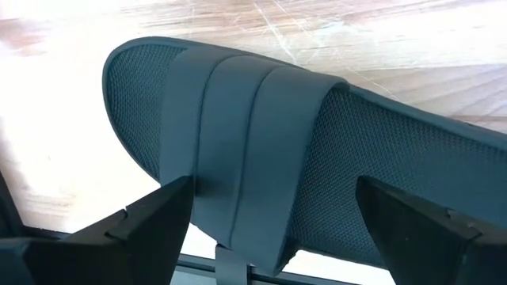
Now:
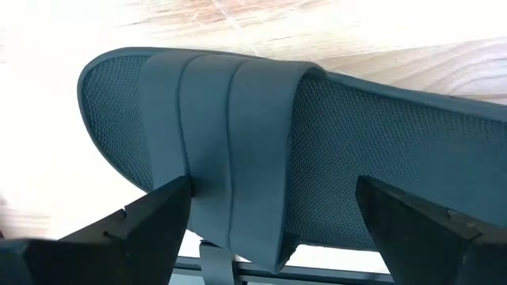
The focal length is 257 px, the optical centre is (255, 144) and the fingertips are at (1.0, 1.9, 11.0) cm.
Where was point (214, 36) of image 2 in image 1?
[253, 39]
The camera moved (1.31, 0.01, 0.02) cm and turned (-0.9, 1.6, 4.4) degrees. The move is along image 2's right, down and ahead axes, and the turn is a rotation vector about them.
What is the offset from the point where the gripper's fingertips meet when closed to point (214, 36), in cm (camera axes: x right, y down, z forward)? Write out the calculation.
Same point in image 1: (253, 39)
Lens distortion: small
With the camera's turn undone = (253, 39) rotated by (0.9, -1.6, -4.4) degrees = (238, 35)
Disparity in x = 238 - 214 = 24 px
Pixels from centre = 238 - 255 = -17 px
Depth = (focal length × move right - pixels from centre × move ahead) / disparity = (257 × 1.31 - (-17) × 0.02) / 24 = (336.67 - (-0.34)) / 24 = 337.01 / 24 = 14.0 cm
Right of the camera = (x - centre x) × depth / focal length = (214 - 255) × 14.0 / 257 = -2.2 cm
Down from the camera = (y - centre y) × depth / focal length = (36 - 144) × 14.0 / 257 = -5.9 cm
Offset = (right, down, depth) - fingertips = (-2.2, -5.9, 14.0) - (1.0, 1.9, 11.0) = (-3.2, -7.8, 3.0) cm
Between the fingers? no
